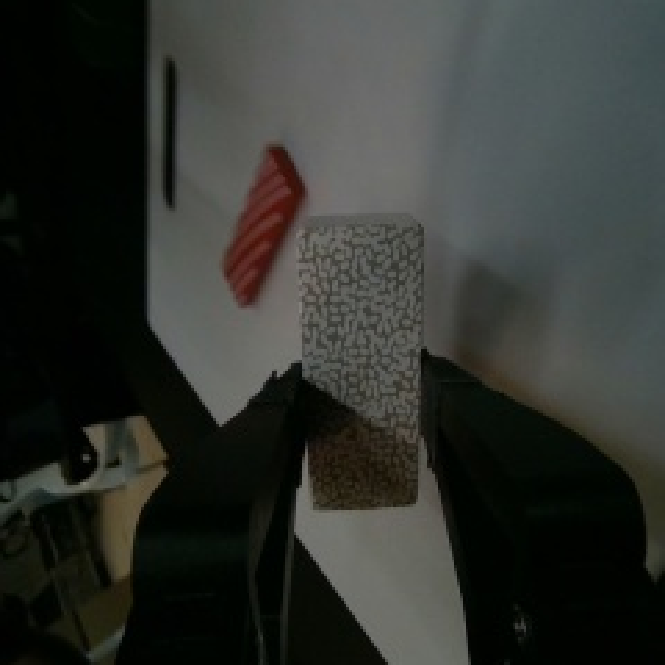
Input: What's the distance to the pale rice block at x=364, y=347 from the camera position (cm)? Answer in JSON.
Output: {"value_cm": 12.5}
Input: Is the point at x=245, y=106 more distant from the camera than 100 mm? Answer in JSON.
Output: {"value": true}
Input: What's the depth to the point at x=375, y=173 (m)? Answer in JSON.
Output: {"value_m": 0.167}
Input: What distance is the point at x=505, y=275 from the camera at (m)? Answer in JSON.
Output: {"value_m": 0.139}
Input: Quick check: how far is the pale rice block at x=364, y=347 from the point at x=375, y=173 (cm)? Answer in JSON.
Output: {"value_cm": 6.4}
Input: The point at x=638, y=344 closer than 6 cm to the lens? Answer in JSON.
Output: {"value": false}
